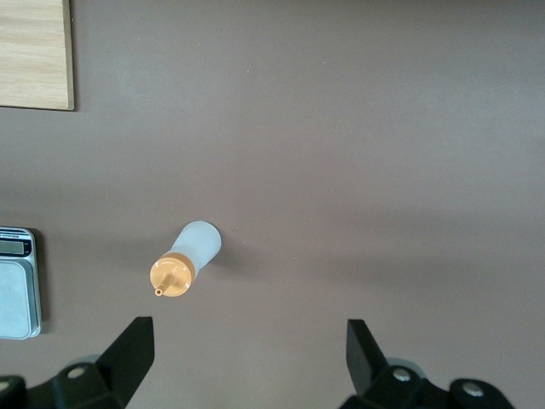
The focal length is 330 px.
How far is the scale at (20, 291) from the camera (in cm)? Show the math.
Physical size ≈ 19.9 cm
Edges: (20, 227), (20, 339)
Size in pixels = 339 − 227 = 112 px
Depth = focal length × physical size / size in pixels = 330 × 19.9 / 112 = 58.6 cm
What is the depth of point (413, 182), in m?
0.535
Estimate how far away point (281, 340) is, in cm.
59.8
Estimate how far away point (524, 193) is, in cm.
53.2
